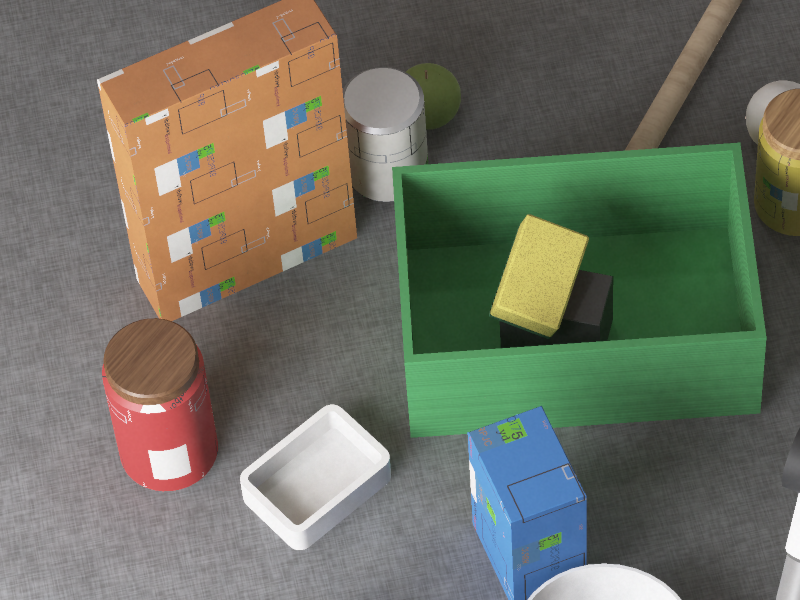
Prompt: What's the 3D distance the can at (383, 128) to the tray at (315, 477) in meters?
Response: 0.31

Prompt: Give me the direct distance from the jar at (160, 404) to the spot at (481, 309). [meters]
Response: 0.34

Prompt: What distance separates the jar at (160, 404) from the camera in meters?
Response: 2.78

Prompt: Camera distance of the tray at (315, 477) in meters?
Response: 2.89

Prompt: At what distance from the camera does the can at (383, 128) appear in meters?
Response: 2.96

